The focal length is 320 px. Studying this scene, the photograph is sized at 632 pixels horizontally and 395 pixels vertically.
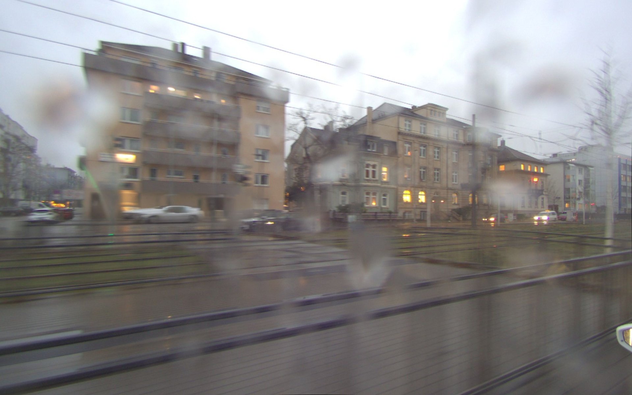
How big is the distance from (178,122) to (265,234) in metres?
23.3

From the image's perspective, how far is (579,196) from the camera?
41836 millimetres

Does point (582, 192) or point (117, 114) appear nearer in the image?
point (117, 114)

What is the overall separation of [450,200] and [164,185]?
46.6 m

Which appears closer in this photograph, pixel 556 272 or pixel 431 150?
pixel 556 272

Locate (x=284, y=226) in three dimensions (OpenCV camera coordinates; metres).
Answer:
(-1.71, 1.29, 16.55)

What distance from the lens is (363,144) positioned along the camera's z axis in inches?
1819

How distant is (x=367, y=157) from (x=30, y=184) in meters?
37.2

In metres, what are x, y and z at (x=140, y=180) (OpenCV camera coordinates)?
(-17.84, -1.87, 32.40)

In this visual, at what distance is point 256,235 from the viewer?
15.0 metres

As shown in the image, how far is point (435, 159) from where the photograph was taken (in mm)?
56351

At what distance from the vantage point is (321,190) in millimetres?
45611

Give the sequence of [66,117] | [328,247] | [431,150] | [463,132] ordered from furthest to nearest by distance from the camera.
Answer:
[463,132], [431,150], [66,117], [328,247]

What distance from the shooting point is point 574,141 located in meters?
8.62

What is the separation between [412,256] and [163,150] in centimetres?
2923

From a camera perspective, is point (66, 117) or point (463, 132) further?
point (463, 132)

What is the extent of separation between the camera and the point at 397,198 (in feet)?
168

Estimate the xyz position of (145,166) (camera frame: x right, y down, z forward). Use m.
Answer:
(-17.45, -3.22, 32.72)

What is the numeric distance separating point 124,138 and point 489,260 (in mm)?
33786

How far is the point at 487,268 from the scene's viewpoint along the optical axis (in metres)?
7.51

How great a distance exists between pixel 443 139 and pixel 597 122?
5190 cm

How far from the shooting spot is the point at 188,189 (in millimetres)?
34811

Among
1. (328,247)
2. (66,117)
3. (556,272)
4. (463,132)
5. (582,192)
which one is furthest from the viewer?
(463,132)
